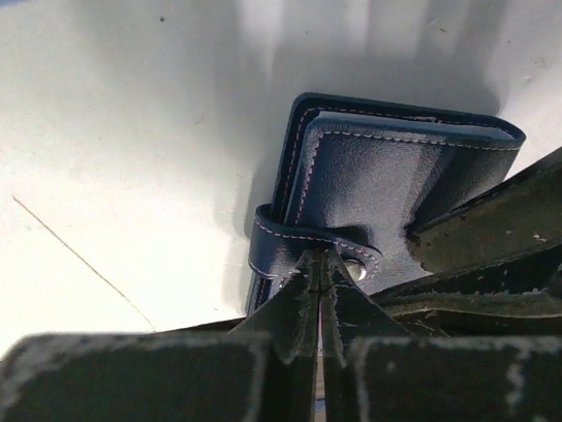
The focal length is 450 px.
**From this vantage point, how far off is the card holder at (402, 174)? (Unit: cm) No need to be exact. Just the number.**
13

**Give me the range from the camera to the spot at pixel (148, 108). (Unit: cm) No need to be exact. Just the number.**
12

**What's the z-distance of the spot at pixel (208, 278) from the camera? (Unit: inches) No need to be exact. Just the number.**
7

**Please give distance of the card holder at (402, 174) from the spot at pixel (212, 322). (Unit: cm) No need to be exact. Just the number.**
10

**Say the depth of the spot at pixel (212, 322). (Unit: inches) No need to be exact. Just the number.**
7

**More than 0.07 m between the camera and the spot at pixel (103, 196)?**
yes

